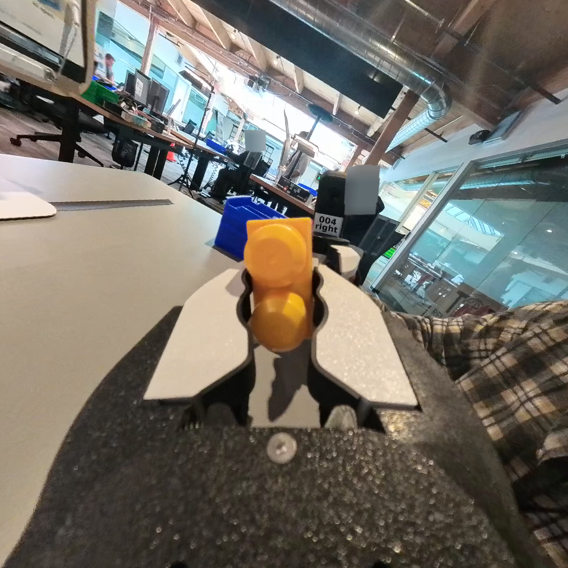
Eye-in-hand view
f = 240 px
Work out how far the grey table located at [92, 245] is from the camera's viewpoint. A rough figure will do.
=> around 31 cm
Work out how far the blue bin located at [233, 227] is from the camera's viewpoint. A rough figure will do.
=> around 49 cm
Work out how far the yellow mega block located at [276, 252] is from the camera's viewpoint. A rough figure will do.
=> around 10 cm
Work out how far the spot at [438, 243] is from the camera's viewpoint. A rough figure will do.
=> around 335 cm
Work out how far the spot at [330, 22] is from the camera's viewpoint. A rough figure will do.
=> around 289 cm
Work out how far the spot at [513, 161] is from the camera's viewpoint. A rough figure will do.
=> around 280 cm
